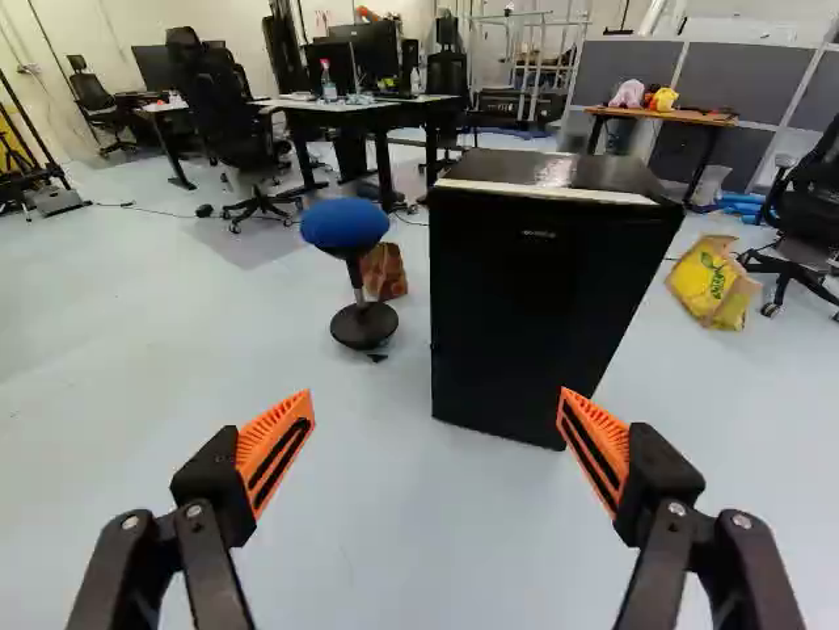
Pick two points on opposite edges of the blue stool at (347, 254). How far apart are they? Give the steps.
Actual size ≈ 59.1 cm
Opposite edges: (342, 198), (356, 349)
Size in pixels = √((356 - 342)² + (349 - 198)²) = 152 px
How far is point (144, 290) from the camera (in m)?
1.783
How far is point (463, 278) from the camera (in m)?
0.718
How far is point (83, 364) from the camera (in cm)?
133.1
